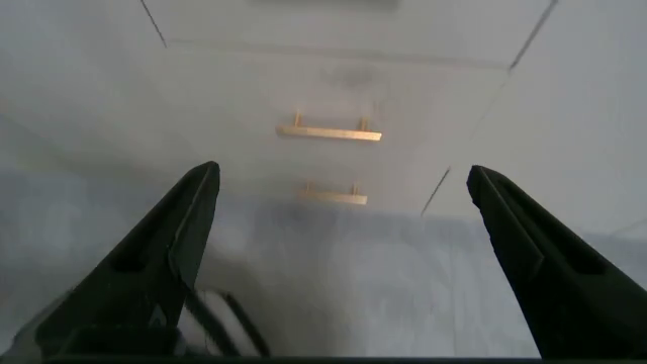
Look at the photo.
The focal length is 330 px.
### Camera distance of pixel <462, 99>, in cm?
around 41.1 cm

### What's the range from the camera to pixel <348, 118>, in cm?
around 47.5 cm

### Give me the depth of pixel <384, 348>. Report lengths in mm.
around 700 mm

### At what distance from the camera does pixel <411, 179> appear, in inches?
around 25.0 in

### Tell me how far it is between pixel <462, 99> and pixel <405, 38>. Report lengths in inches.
around 4.9 in

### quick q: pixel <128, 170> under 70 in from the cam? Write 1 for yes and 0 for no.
1

